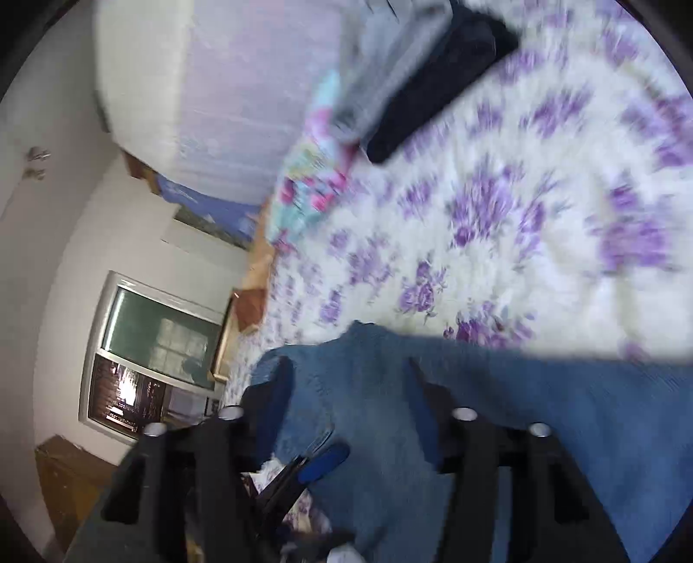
Between the jeans at pixel (498, 412) and the surface at (330, 228), the object deeper in the scene is the surface at (330, 228).
The estimated depth of the surface at (406, 466) from the camera is 14.0 cm.
The surface at (254, 441) is at a depth of 6.6 cm.
Of the surface at (179, 360) and the surface at (446, 75), the one farther from the camera is the surface at (179, 360).
The estimated depth of the surface at (360, 474) from the camera is 17.1 cm.
The surface at (403, 220) is at a depth of 26.8 cm.
